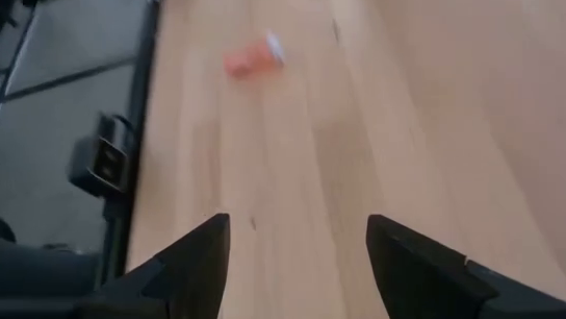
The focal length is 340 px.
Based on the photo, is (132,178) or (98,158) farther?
(132,178)

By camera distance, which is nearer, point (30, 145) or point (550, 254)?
point (550, 254)

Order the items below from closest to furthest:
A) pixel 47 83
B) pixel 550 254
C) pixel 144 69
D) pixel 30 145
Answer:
pixel 550 254, pixel 144 69, pixel 30 145, pixel 47 83

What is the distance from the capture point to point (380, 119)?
31.1 cm

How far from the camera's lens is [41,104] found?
73.96 inches

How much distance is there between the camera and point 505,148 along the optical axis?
0.269m

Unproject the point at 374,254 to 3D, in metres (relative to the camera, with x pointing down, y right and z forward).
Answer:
(0.028, 0.027, 0.101)

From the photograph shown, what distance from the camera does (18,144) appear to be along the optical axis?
5.754 feet

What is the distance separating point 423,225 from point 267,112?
182 millimetres

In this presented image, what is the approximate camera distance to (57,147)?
1658mm

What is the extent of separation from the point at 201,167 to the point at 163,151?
0.055m

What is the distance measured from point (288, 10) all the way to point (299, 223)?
274 mm

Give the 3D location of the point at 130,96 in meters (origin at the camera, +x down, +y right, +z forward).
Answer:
(-0.078, -0.190, 0.413)

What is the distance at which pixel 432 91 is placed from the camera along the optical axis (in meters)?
0.312

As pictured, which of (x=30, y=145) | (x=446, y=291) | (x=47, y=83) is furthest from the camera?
(x=47, y=83)

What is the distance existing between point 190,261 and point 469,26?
36.8cm

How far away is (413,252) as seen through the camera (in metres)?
0.079

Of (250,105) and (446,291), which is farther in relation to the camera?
(250,105)

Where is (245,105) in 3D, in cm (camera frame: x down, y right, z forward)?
(-5.7, -4.1, 36.0)

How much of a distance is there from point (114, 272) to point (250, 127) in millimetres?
186

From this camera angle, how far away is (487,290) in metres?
0.062

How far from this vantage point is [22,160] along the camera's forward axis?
1.679 metres

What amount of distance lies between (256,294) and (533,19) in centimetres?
35.1
